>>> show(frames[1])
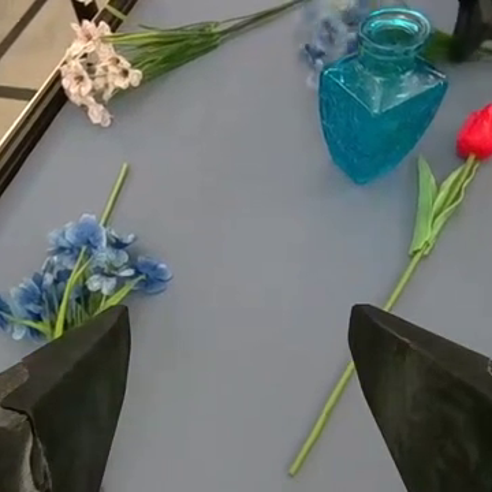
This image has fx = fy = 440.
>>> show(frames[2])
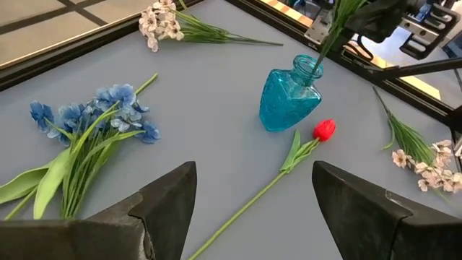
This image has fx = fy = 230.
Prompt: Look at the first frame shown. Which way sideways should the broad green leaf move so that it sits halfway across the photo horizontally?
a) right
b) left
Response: b

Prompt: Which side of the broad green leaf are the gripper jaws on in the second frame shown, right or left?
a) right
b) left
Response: a

